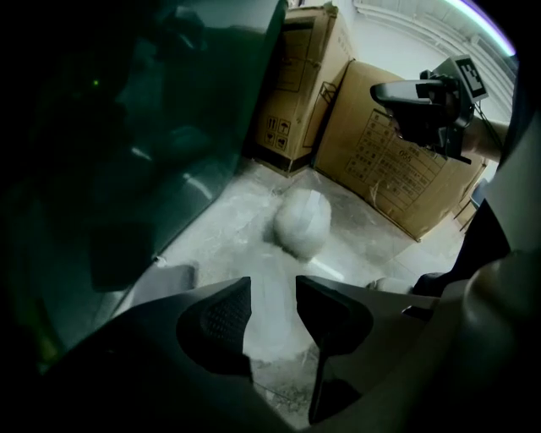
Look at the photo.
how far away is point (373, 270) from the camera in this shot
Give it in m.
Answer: 0.272 m.
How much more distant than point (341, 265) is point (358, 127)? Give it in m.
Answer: 0.064 m.
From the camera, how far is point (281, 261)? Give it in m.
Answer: 0.259 m.
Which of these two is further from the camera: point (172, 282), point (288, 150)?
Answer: Point (288, 150).
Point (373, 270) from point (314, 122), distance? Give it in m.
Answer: 0.481 m.
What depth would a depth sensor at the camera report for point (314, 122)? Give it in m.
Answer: 0.353 m.
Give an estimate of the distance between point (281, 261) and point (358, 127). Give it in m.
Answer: 0.500 m.
